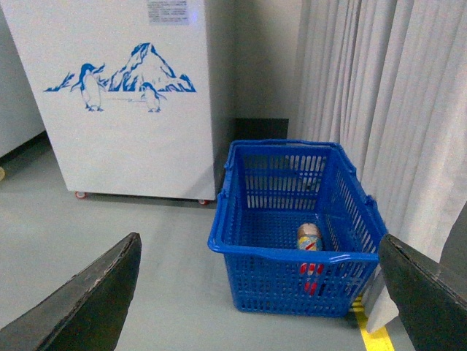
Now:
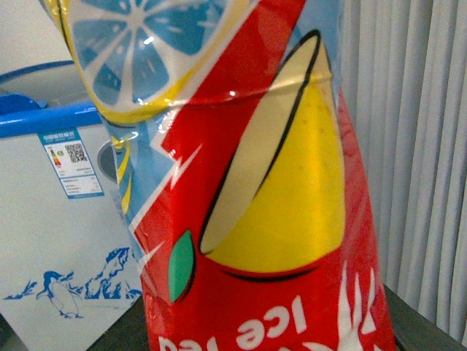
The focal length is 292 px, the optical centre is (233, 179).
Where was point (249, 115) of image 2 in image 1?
out of view
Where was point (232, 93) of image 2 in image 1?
out of view
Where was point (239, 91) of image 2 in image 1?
out of view
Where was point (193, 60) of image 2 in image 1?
out of view
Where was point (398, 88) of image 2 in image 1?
out of view
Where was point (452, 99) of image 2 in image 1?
out of view
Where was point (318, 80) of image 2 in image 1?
out of view
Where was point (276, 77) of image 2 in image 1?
out of view
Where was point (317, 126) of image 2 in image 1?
out of view
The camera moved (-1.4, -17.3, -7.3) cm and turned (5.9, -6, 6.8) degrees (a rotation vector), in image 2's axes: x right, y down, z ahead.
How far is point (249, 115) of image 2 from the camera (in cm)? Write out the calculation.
Match in image 1: out of view, so can't triangulate
Estimated depth ≈ 6.2 cm
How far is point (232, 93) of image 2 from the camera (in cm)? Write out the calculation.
Match in image 1: out of view, so can't triangulate
Estimated depth ≈ 6.1 cm
